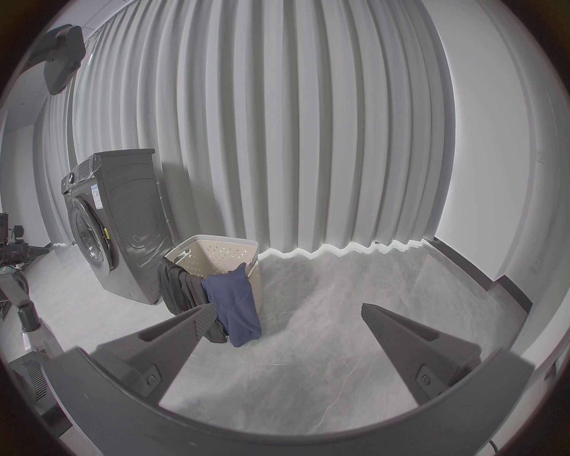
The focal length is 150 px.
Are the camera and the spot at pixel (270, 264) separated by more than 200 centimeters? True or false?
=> false
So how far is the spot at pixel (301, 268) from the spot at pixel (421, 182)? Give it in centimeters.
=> I'd say 115.1 centimeters.
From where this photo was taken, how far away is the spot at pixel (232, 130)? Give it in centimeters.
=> Depth: 83.6 centimeters.
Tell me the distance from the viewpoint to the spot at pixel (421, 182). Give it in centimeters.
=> About 93.5 centimeters.
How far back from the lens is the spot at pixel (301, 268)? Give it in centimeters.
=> It's roughly 102.5 centimeters from the lens.
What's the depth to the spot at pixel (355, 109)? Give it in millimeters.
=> Looks like 746 millimeters.
